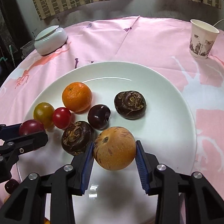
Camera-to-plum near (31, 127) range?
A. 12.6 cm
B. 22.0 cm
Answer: A.
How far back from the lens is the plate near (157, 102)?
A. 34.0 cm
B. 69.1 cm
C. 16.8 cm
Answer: C.
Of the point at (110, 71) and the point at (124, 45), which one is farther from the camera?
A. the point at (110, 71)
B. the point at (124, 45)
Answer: B.
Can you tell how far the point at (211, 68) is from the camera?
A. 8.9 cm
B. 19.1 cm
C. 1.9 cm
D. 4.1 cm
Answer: B.
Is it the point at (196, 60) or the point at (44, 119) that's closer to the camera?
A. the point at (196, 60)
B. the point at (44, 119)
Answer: B.
